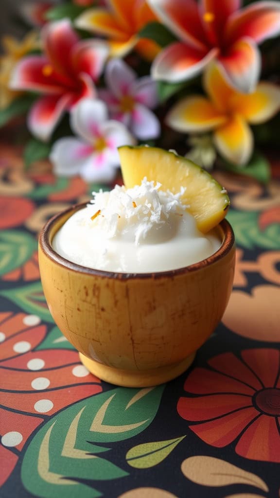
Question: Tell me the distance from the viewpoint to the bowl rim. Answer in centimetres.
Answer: About 40.1 centimeters.

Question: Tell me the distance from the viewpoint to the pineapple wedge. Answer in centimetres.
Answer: About 45.9 centimeters.

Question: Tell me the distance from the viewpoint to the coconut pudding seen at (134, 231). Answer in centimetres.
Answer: About 42.9 centimeters.

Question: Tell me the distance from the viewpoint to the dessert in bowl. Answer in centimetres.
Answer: About 40.1 centimeters.

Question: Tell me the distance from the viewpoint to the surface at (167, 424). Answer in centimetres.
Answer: About 42.8 centimeters.

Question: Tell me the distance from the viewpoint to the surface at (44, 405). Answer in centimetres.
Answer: About 44.2 centimeters.

